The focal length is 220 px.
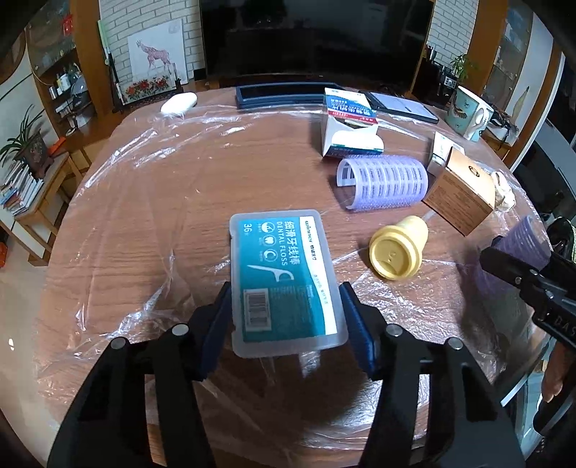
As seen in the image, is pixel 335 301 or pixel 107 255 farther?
pixel 107 255

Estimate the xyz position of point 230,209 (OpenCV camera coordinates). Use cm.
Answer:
(-4.1, -1.9, 16.2)

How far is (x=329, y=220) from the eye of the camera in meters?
0.160

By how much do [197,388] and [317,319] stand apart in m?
0.079

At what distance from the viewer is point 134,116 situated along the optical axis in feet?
0.835

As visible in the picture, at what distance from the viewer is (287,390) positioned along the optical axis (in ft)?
0.324

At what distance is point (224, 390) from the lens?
96 millimetres

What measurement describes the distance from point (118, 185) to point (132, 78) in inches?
61.00

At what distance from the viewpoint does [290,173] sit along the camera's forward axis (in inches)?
7.30

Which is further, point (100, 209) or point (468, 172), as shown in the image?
point (100, 209)

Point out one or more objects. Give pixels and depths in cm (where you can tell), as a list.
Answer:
- floss box (284, 277): 10.5 cm
- table (151, 201): 16.4 cm
- crinkled clear plastic film (151, 151)

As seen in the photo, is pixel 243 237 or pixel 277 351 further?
pixel 243 237

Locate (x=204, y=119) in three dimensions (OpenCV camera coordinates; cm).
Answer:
(-10.1, -14.4, 23.5)

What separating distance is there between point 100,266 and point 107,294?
0.027m

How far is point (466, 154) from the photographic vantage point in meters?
0.243

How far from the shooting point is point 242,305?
0.315ft

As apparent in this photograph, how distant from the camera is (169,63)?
0.968 m
